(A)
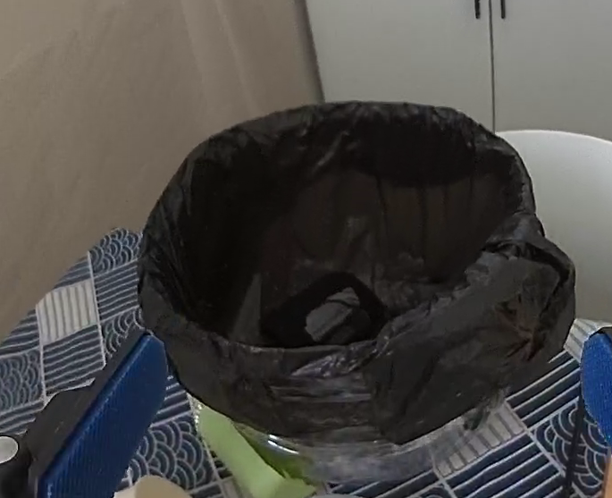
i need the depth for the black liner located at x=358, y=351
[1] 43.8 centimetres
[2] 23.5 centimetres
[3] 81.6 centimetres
[2]
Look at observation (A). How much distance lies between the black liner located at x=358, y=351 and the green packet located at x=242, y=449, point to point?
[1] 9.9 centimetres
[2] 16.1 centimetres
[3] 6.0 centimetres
[2]
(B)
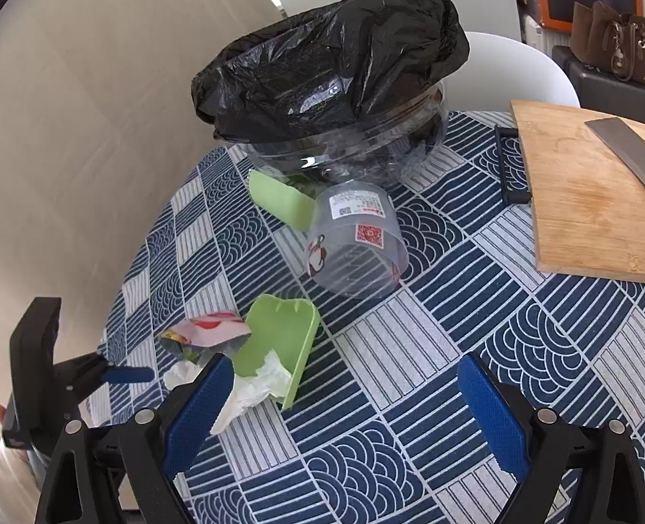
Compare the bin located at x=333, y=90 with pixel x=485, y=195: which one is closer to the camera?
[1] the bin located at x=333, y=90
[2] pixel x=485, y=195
[1]
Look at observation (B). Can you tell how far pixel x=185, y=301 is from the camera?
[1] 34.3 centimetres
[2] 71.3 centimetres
[1]
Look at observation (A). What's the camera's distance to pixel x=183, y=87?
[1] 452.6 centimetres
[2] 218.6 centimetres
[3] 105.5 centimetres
[3]
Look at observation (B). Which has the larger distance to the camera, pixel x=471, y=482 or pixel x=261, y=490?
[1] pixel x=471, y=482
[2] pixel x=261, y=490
[2]
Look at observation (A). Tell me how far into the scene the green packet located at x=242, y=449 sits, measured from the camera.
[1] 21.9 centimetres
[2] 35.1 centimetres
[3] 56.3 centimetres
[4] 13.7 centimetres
[2]
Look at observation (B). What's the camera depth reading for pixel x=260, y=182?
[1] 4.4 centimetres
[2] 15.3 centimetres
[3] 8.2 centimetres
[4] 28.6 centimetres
[4]
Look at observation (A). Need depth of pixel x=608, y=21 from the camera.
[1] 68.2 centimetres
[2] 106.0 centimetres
[2]
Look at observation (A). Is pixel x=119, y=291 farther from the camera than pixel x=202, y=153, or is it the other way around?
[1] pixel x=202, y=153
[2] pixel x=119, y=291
[2]
